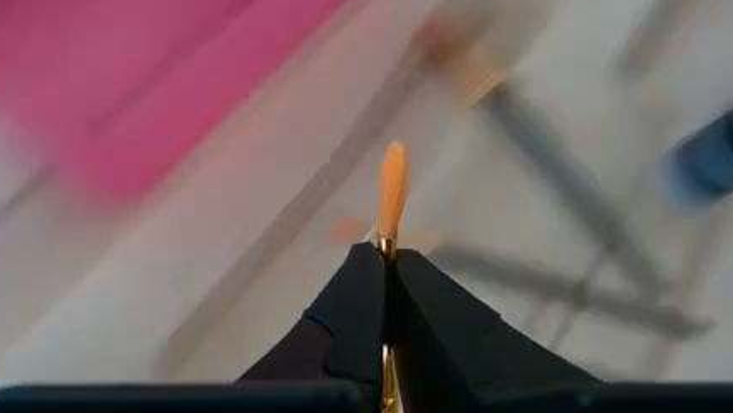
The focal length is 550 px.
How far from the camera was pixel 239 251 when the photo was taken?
0.238m

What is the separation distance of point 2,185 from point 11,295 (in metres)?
0.051

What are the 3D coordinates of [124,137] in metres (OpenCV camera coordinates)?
(-0.085, -0.024, 0.186)

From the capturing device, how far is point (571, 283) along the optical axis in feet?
0.855

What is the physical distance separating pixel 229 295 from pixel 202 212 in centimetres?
4.0

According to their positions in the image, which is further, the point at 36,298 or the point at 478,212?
the point at 478,212

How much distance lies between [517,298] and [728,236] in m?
0.124

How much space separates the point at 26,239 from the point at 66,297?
3.2 cm

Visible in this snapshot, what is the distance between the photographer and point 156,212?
239 millimetres

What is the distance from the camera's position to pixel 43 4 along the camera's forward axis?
0.272m

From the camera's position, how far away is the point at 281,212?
249 mm

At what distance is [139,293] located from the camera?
0.224 metres

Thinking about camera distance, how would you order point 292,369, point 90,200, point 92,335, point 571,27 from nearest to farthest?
1. point 292,369
2. point 92,335
3. point 90,200
4. point 571,27

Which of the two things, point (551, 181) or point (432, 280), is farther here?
point (551, 181)

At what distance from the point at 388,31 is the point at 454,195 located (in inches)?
4.10

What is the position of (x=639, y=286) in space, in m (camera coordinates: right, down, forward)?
(0.127, 0.037, 0.266)

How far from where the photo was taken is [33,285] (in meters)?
0.217

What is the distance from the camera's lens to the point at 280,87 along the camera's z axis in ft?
0.909

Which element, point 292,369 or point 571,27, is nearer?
point 292,369

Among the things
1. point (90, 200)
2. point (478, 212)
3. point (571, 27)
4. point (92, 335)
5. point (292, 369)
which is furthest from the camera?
point (571, 27)

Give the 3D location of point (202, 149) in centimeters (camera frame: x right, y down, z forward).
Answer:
(-7.8, -2.7, 25.5)

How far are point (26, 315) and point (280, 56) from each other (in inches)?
6.46

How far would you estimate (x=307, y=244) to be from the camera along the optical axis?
245 millimetres
